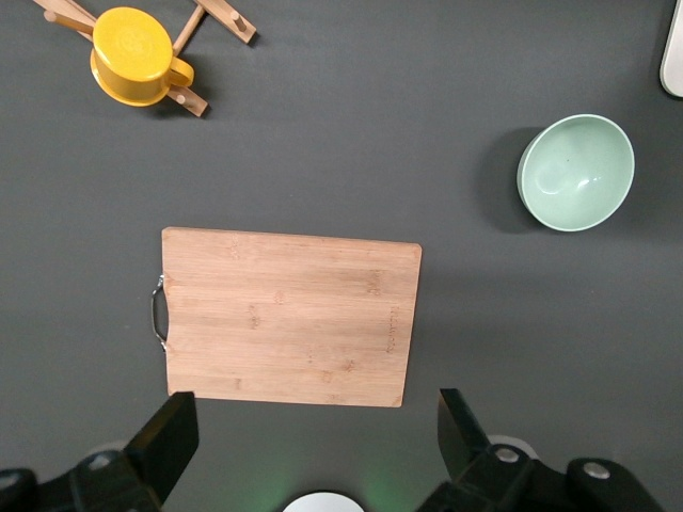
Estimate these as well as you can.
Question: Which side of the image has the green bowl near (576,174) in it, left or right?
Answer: right

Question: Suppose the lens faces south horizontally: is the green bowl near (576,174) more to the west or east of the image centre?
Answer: west

